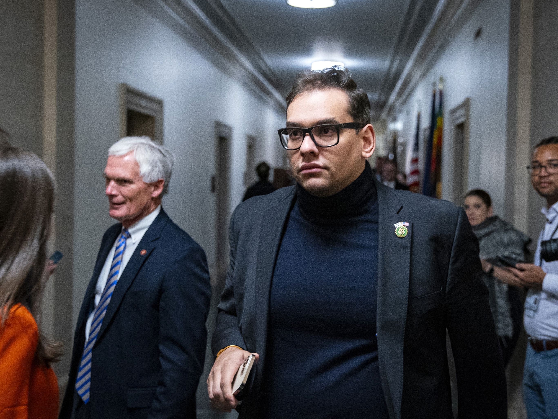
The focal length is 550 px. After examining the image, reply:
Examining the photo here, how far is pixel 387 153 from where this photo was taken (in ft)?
62.1

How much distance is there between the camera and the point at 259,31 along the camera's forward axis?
27.0 feet

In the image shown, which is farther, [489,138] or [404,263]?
[489,138]

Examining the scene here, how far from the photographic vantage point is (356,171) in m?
1.58

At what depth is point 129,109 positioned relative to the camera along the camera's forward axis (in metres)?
5.58

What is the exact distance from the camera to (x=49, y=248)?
12.0ft

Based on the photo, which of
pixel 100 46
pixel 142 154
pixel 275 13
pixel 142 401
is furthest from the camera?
pixel 275 13

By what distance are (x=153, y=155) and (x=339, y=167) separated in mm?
1094

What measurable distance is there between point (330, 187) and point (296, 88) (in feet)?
1.00

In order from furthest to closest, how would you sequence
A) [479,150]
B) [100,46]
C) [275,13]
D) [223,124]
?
[223,124], [275,13], [479,150], [100,46]

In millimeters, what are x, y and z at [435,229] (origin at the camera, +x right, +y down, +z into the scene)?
(430, 56, 1517)

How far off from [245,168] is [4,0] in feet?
28.0

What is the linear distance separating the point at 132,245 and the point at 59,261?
2072mm

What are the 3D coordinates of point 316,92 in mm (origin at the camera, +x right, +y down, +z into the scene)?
(106, -327, 1547)

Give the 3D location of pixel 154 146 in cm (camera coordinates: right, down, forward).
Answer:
(-54, -27, 241)

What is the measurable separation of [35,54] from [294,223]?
297cm

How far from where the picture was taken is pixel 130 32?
18.0ft

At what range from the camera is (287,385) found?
59.9 inches

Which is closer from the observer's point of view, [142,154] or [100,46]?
[142,154]

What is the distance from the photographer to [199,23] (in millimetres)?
7404

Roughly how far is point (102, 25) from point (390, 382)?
14.3 feet

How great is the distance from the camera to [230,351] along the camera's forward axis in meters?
1.46
